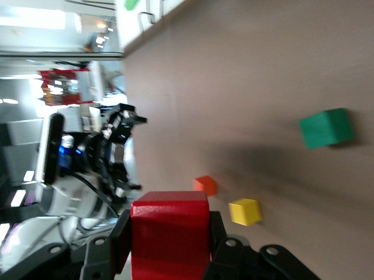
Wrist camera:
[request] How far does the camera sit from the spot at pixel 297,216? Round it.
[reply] The camera is 46 centimetres from the spot at pixel 297,216.
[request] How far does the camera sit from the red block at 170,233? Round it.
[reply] The camera is 14 centimetres from the red block at 170,233.
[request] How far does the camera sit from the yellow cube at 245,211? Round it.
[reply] The camera is 54 centimetres from the yellow cube at 245,211.
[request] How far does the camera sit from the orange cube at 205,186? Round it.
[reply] The camera is 70 centimetres from the orange cube at 205,186.
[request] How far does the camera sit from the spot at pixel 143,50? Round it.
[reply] The camera is 111 centimetres from the spot at pixel 143,50.
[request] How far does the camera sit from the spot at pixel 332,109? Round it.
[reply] The camera is 36 centimetres from the spot at pixel 332,109.
